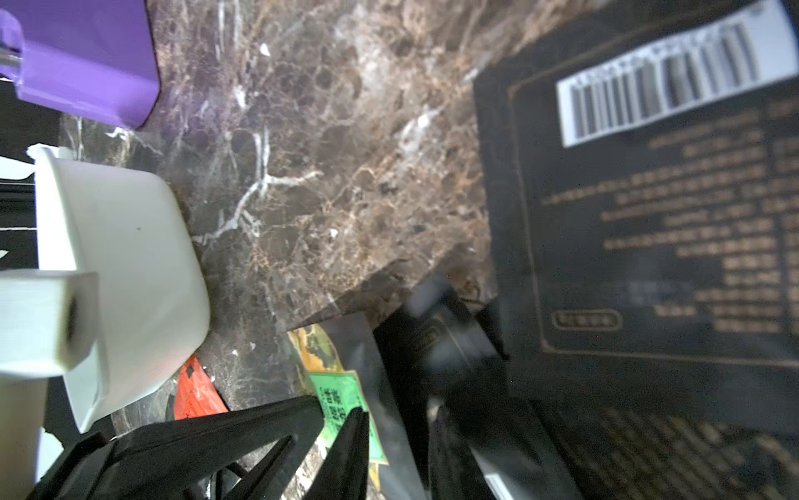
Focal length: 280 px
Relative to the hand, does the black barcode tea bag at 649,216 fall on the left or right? Right
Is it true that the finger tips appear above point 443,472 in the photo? Yes
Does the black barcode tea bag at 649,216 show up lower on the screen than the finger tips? No
